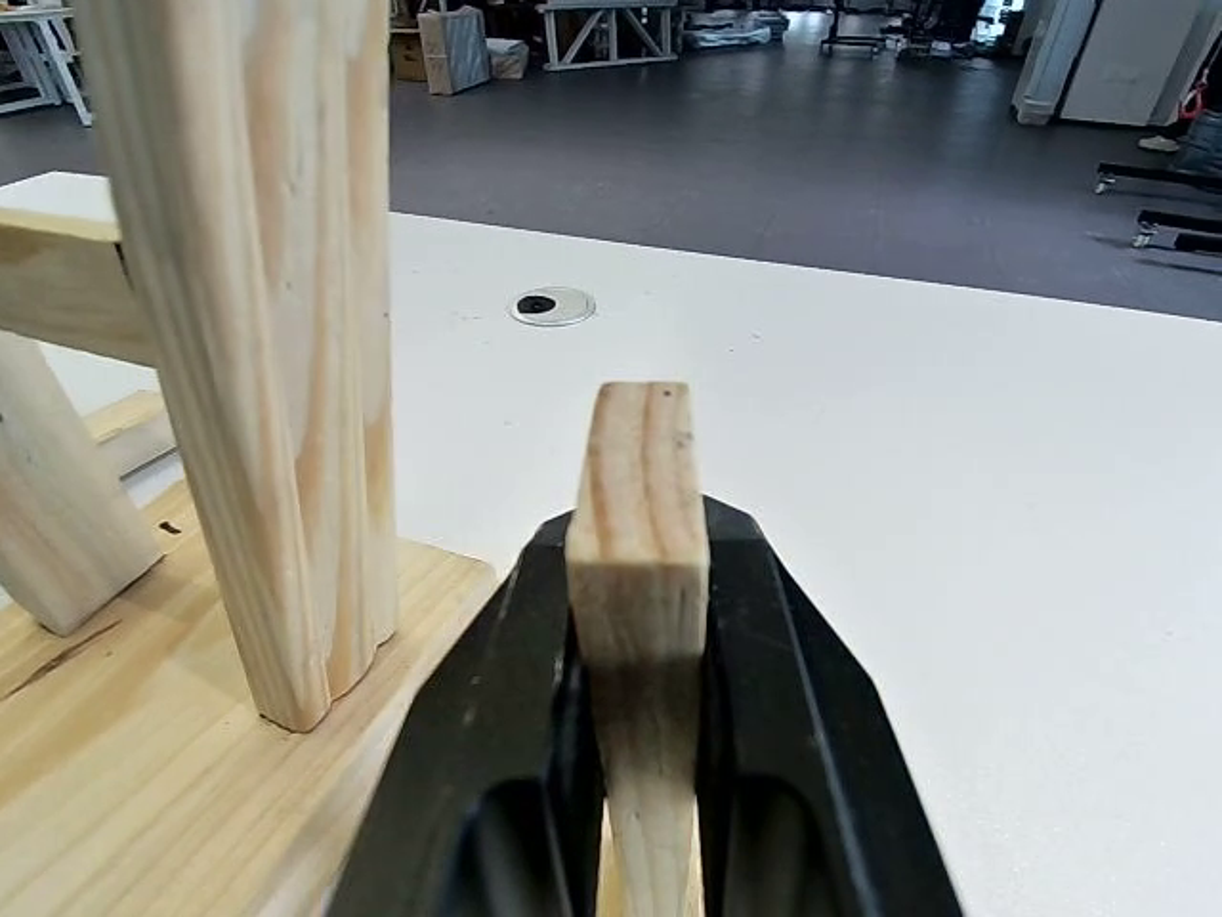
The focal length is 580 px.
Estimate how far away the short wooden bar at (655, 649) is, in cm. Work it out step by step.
Physical span: about 1.3 cm
Endpoints: (579, 649), (703, 649)
Span in the image = 703 - 579 = 124 px
Distance = focal length * physical span / span in the image = 580 * 1.3 / 124 = 6.1 cm
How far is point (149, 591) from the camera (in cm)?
16.9
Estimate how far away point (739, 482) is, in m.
0.24
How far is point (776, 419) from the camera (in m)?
0.27
